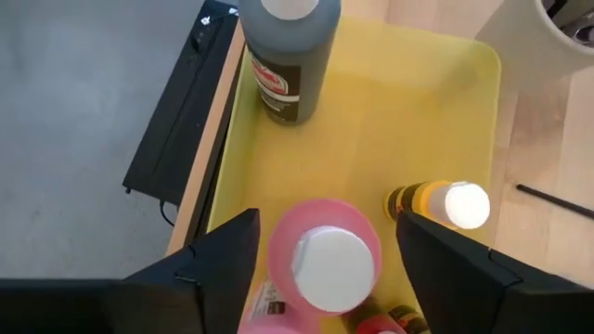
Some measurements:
Comparing the pink bottle seen at (320, 264) with the yellow tray seen at (399, 122), the object farther away from the gripper's fingertips is the yellow tray.
Toward the grey bottle seen at (289, 50), the pink bottle seen at (320, 264) must move in the image in this vertical direction: up.
In the frame, the yellow tray seen at (399, 122) relative to the grey bottle seen at (289, 50) is on the right.
Pushing the grey bottle seen at (289, 50) to the yellow tray seen at (399, 122) moves it, in depth from the camera, farther
